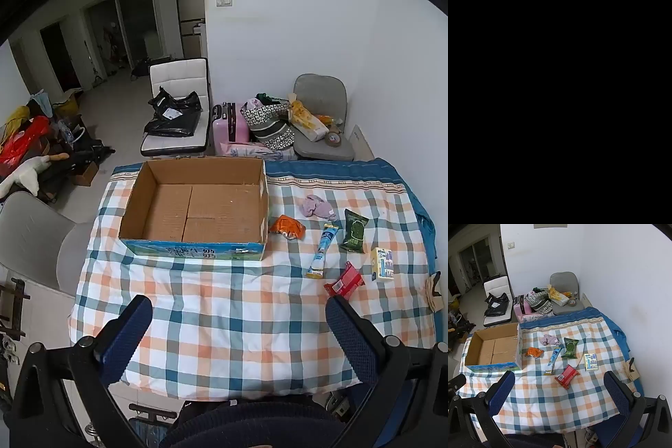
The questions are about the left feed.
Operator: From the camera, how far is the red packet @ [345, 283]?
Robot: 44.7 cm.
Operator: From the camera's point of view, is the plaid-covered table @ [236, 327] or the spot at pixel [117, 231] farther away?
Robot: The spot at pixel [117, 231].
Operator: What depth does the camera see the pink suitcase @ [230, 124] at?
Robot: 119.5 cm.
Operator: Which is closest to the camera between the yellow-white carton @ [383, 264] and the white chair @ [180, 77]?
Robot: The yellow-white carton.
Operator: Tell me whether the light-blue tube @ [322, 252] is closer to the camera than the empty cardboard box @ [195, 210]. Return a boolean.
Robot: True
